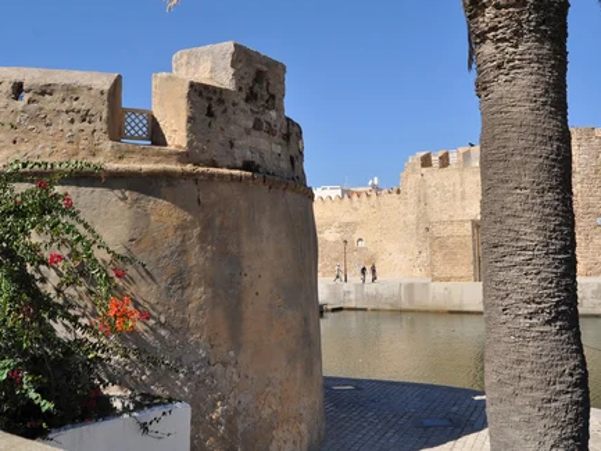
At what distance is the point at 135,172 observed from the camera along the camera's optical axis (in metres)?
5.58

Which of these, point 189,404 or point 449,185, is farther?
point 449,185

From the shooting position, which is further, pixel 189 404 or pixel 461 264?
pixel 461 264

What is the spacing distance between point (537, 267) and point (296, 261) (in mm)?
3231

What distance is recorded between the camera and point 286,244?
21.9 feet

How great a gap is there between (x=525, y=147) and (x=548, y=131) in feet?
0.59

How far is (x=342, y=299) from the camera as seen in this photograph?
27.5 meters

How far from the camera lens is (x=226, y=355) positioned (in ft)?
19.5

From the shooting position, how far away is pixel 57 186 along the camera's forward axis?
5.42m

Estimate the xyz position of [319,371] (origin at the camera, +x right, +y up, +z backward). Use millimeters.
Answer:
(207, -1546, -7295)

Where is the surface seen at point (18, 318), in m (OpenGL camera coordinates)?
(-1.68, -0.56, -4.20)

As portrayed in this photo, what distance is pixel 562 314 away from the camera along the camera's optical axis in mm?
3898

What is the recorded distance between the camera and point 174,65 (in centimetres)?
679

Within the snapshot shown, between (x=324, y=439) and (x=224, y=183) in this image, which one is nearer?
(x=224, y=183)

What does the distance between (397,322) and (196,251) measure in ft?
57.3

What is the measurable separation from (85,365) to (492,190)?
302 cm

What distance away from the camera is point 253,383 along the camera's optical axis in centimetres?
615

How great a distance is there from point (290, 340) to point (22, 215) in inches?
111

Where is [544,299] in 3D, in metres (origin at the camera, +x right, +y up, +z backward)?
(1.40, -0.42, -3.88)

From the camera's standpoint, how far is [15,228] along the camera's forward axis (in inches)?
184

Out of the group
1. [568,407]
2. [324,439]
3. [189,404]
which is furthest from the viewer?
[324,439]

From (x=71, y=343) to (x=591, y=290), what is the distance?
64.9 ft

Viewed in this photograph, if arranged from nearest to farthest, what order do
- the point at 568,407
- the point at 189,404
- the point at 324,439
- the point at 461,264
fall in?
1. the point at 568,407
2. the point at 189,404
3. the point at 324,439
4. the point at 461,264
